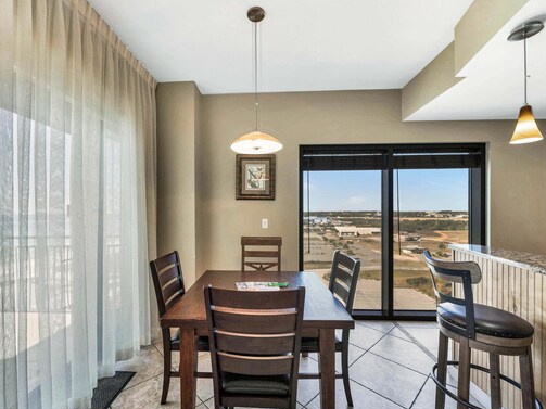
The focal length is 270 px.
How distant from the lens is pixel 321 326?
1.43m

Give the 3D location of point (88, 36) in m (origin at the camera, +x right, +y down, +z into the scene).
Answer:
(-1.32, -1.19, 1.91)

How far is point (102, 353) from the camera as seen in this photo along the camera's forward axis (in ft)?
6.68

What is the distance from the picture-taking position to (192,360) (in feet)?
4.92

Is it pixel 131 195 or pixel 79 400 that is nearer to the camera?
pixel 79 400

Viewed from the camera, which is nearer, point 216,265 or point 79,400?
point 79,400

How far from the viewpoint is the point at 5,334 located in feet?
4.05

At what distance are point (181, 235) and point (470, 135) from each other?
356cm

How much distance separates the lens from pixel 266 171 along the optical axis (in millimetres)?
3329

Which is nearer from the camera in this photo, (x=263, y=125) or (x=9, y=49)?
(x=9, y=49)

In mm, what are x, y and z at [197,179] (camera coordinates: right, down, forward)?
(-886, -282, 3088)

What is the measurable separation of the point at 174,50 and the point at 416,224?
10.7ft

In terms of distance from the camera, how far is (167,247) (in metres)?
2.99

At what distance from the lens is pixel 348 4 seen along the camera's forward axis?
1965 mm

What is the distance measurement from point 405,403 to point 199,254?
2314mm

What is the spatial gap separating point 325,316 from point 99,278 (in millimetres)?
1752

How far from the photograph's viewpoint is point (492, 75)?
2.24 m

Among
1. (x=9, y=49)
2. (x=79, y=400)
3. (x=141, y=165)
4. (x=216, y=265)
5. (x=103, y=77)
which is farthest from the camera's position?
(x=216, y=265)

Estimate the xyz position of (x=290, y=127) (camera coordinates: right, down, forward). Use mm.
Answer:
(198, -937, 3368)

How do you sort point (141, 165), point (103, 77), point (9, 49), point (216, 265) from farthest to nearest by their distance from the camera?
point (216, 265), point (141, 165), point (103, 77), point (9, 49)

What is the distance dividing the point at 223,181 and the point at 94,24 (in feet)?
6.07

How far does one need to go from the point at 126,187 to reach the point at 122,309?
1.08 meters

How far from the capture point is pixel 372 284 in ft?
11.3
